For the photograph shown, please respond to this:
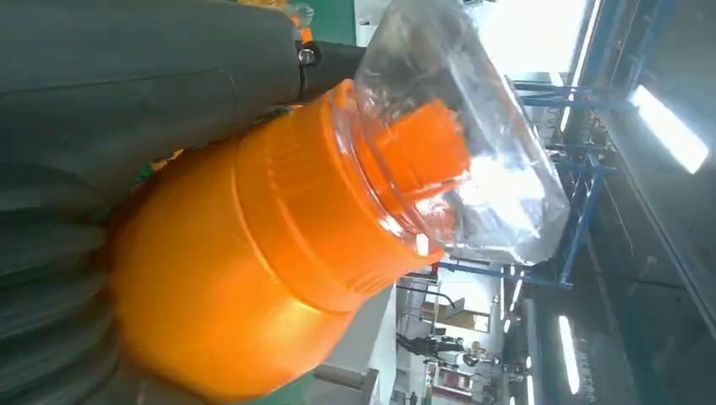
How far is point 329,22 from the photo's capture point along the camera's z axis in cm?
71.3
